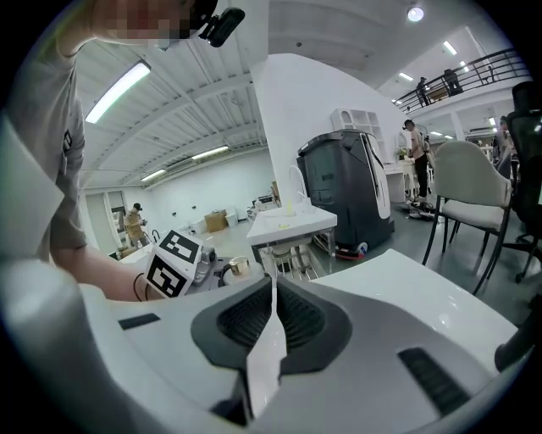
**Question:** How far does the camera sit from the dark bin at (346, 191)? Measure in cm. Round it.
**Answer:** The camera is 86 cm from the dark bin at (346, 191).

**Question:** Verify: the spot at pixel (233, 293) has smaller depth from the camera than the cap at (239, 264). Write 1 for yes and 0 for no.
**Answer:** 1

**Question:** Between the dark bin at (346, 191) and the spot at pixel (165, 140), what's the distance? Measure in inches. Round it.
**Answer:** It comes to 157 in.

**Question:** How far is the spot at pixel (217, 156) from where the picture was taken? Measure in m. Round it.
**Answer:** Somewhere near 4.23 m.

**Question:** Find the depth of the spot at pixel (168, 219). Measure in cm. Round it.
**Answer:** Close to 460 cm.

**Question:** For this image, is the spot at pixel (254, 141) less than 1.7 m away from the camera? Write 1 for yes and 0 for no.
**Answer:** 0

